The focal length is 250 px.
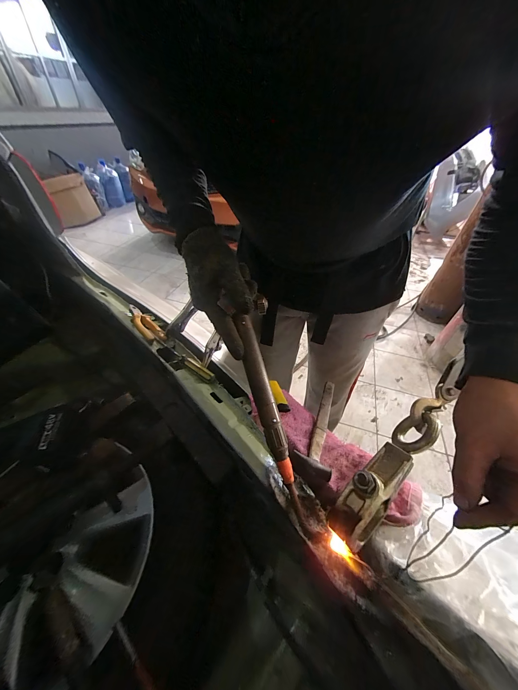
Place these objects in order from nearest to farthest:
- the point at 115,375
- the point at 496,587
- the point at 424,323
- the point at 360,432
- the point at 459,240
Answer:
the point at 496,587, the point at 115,375, the point at 360,432, the point at 459,240, the point at 424,323

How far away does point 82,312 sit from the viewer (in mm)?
861

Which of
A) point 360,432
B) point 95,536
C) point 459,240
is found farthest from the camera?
point 459,240

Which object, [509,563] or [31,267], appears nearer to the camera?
[509,563]

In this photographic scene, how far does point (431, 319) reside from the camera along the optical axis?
1794 mm

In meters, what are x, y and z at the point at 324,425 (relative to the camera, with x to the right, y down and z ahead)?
(0.127, 0.156, 0.483)

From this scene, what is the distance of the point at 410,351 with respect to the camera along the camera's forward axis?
1.657m

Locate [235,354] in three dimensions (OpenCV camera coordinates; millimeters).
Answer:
(-31, 12, 323)

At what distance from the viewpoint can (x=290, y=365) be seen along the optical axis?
0.716 meters

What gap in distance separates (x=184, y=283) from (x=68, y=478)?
1888 millimetres

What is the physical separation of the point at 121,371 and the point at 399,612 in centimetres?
82.8

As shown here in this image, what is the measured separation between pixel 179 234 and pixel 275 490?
386 mm

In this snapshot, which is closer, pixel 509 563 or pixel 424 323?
pixel 509 563

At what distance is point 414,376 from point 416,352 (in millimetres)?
232

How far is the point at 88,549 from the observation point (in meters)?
0.444

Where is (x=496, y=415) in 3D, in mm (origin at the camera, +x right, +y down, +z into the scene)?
(210, 62, 220)

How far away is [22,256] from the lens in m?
0.710

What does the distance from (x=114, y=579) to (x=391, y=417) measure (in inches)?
49.28

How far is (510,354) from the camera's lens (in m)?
0.242

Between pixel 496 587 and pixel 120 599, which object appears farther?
pixel 120 599

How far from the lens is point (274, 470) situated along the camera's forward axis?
0.365m

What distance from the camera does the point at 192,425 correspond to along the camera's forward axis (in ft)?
1.560

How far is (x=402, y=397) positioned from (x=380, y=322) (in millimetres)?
1007
